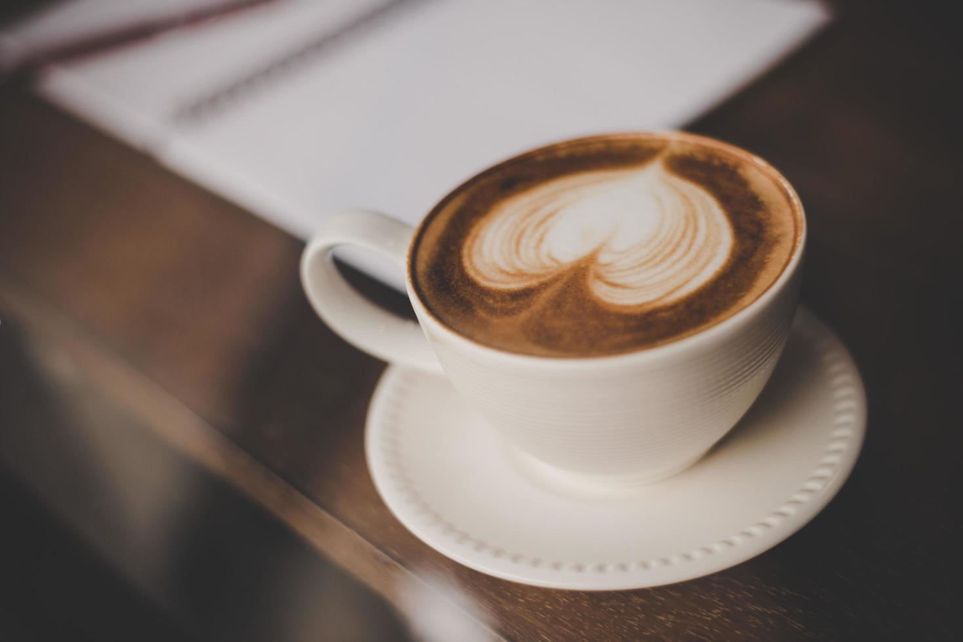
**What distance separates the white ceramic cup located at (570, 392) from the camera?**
28.2 cm.

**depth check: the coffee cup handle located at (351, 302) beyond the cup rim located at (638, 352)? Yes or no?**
Yes.

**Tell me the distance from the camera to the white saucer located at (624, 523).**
31.2 cm.

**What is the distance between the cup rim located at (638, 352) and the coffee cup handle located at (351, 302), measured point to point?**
11.7 cm.

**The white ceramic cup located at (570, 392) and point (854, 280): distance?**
14.5 cm.

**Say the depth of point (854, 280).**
38.2 cm.

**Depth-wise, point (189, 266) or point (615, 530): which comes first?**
Point (615, 530).

